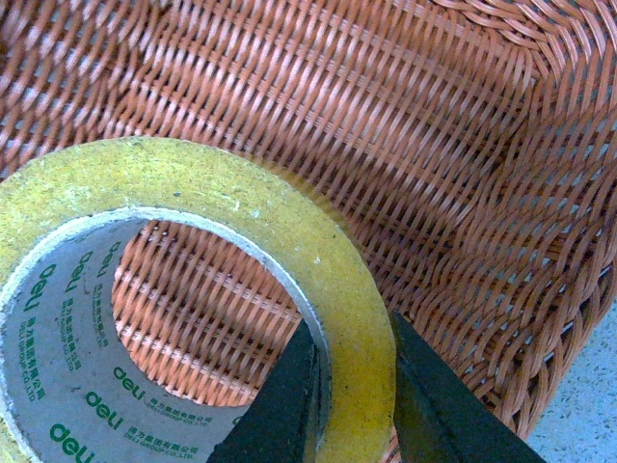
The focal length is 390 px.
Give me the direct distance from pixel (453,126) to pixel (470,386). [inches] 4.4
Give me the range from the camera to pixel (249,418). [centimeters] 6.4
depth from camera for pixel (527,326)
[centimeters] 13.5
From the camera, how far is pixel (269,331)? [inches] 7.2
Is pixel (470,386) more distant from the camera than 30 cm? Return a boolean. False
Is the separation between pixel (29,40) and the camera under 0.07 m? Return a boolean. False
